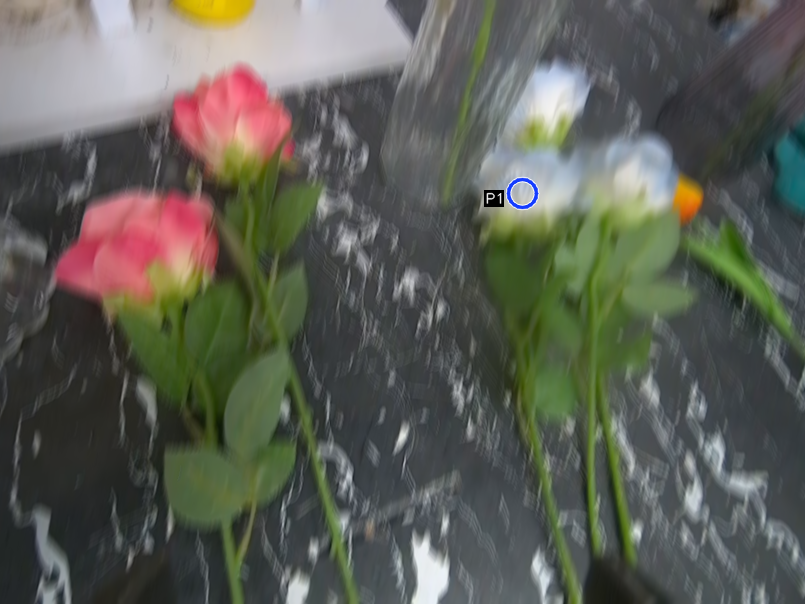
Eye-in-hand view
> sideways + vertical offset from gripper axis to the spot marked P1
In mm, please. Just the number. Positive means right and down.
(97, -30)
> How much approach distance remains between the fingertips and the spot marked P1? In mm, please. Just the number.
252
